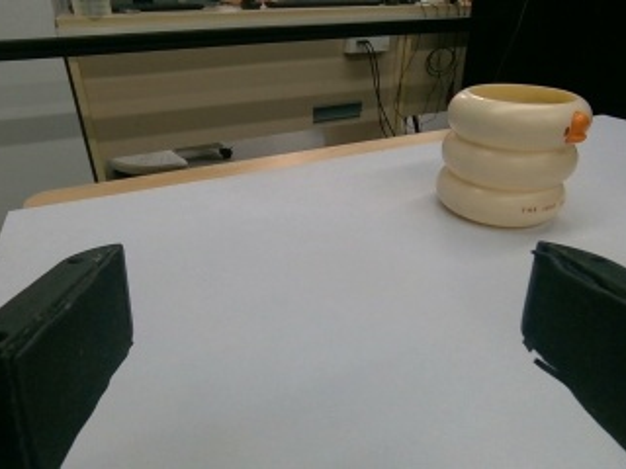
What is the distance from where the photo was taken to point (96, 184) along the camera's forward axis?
0.471 metres

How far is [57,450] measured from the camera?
6.2cm

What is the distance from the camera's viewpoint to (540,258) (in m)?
0.087

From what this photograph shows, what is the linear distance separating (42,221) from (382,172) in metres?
0.335

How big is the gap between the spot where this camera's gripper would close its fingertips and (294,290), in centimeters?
17.0

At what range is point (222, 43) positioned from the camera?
3.501ft

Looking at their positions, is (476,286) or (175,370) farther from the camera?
(476,286)

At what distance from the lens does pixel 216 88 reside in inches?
55.16

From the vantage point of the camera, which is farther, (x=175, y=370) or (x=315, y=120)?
(x=315, y=120)

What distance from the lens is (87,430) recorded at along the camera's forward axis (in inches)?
7.31

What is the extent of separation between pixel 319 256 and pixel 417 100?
1.624 meters

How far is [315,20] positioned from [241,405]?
141.2 centimetres

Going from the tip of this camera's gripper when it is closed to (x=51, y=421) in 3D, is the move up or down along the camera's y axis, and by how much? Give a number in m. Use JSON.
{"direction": "down", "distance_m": 0.021}

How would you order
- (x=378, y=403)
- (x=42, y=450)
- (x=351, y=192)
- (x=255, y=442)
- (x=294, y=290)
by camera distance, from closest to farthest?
(x=42, y=450)
(x=255, y=442)
(x=378, y=403)
(x=294, y=290)
(x=351, y=192)

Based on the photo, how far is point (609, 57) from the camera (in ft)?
3.689

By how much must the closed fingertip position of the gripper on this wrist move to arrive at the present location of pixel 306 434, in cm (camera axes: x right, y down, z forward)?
(-0.4, 8.2, 7.6)

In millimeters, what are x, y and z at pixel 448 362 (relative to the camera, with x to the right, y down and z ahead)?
(71, 68, 229)

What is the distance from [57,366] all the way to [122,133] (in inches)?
56.87

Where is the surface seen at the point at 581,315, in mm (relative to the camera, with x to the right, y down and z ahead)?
(47, 14, 78)

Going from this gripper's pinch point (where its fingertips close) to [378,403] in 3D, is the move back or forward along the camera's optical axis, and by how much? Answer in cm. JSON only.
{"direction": "forward", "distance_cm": 9.2}

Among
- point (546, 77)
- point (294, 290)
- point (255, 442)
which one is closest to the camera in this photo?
point (255, 442)

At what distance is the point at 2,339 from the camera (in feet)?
0.184

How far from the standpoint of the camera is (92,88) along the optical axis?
1.233 metres

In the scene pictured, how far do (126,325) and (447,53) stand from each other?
74.71 inches

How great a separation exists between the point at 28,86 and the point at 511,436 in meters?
1.386

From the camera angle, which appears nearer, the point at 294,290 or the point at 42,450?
the point at 42,450

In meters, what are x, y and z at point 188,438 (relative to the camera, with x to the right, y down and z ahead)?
(-0.056, 0.091, 0.185)
